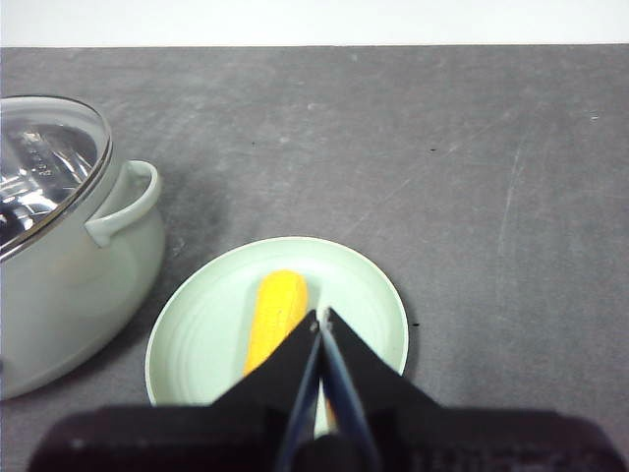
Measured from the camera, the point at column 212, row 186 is 52 centimetres away.
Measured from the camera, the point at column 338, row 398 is 10 centimetres away.
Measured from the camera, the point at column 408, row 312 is 37 centimetres away.
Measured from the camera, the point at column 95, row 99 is 69 centimetres away.
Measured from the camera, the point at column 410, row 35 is 72 centimetres away.
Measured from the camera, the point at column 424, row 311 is 37 centimetres away.
